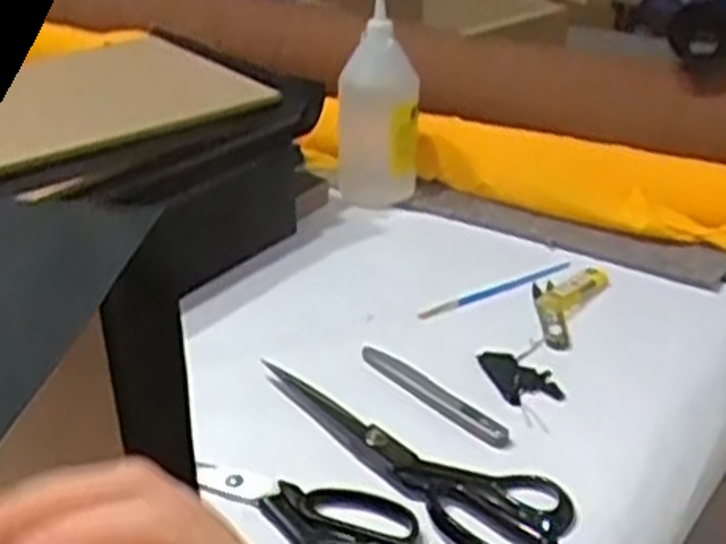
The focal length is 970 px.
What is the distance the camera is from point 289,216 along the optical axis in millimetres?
930

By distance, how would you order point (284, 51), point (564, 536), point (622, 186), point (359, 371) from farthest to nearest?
point (284, 51) > point (622, 186) > point (359, 371) > point (564, 536)

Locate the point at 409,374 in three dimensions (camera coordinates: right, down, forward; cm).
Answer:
(3.4, 7.4, 69.9)

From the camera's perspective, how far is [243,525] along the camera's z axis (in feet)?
1.921

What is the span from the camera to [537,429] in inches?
26.06

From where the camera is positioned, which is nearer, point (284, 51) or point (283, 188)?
point (283, 188)

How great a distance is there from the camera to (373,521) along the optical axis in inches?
22.69

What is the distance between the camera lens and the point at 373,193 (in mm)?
997

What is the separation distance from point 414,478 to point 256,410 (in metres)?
0.142

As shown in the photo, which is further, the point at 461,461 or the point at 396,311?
the point at 396,311

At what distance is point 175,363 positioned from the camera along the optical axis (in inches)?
16.99

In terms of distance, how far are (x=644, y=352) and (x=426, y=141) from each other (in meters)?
0.356

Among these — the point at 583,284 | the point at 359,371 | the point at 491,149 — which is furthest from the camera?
the point at 491,149

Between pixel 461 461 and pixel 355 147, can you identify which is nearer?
pixel 461 461

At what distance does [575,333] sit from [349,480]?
239 millimetres

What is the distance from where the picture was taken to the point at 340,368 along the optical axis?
75.0 cm

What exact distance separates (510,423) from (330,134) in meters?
0.442

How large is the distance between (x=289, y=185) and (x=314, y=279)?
4.08 inches

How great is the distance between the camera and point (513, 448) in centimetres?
64.3

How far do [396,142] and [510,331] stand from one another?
264 millimetres

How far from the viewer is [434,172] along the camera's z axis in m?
1.030

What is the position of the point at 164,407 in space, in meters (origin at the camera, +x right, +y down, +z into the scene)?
(-0.091, 0.062, 0.444)

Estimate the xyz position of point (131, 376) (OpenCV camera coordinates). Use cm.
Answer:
(-10.6, 4.8, 44.2)
